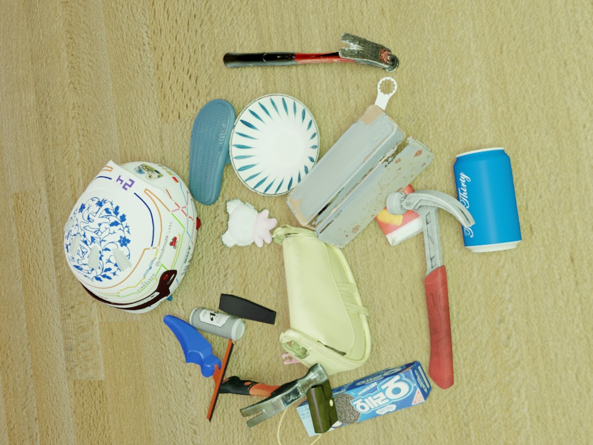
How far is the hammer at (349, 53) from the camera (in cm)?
97.6
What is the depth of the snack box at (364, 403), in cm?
95.6
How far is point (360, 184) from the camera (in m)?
0.85
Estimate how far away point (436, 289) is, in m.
0.85
